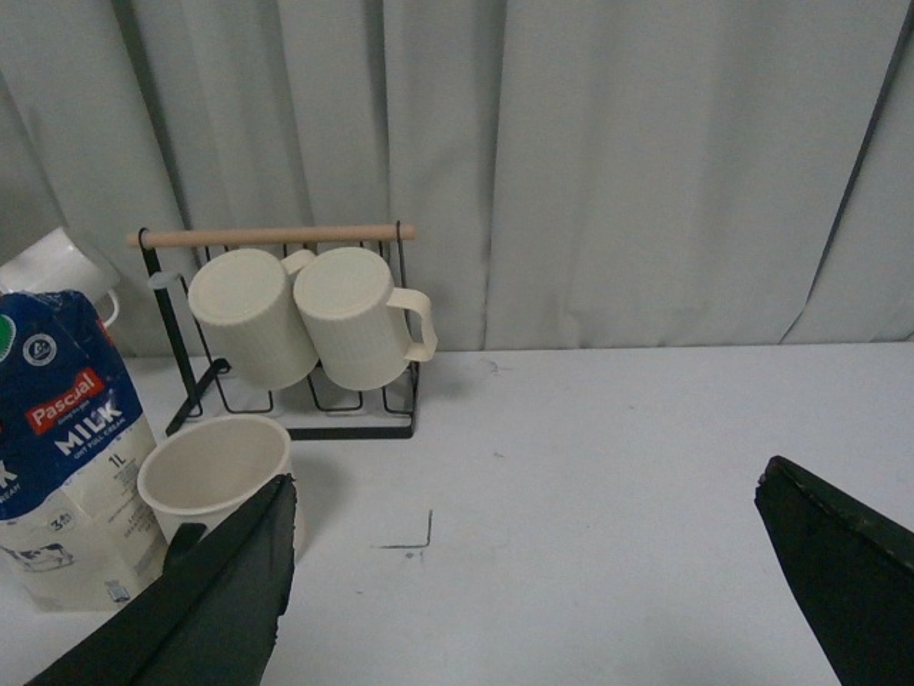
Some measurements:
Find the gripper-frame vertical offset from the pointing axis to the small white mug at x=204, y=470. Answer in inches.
down: 8.3 inches
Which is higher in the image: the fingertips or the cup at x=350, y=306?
the cup at x=350, y=306
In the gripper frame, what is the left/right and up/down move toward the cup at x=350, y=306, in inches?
left: 3.4 inches; down: 4.4 inches
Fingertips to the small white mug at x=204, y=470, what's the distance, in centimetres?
about 37.0 centimetres
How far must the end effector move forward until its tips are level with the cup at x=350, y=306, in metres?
about 0.301 metres
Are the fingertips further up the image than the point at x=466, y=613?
yes
